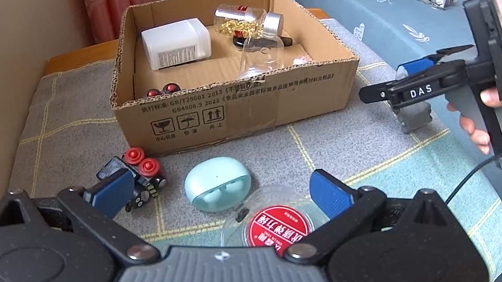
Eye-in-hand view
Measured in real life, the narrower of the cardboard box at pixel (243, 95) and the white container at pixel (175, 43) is the white container.
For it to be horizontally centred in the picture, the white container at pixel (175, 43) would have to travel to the right.
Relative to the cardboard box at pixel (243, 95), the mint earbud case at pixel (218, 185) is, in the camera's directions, 2.3 cm left, 7.7 cm down and 2.0 cm back.
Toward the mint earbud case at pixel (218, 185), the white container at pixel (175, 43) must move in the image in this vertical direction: down.
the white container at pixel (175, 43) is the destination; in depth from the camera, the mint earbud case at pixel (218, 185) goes farther
